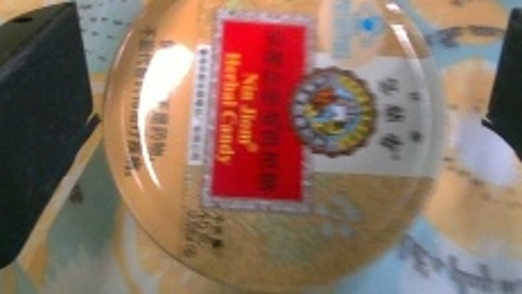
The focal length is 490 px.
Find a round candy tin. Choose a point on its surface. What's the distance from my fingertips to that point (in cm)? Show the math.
Where the fingertips would meet: pixel (279, 55), depth ≈ 10.8 cm
Round candy tin: pixel (276, 100), depth ≈ 10.0 cm
Forward = object depth - fingertip depth = 10.0 - 10.8 = -0.8 cm
Right of the fingertips ≈ -0.1 cm
Down from the fingertips ≈ 0.9 cm
Total distance = √(forward² + right² + down²) = √((-0.8)² + (-0.1)² + 0.9²) = 1.2 cm
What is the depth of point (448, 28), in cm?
13.1
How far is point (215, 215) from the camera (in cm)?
9.3
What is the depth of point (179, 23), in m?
0.103
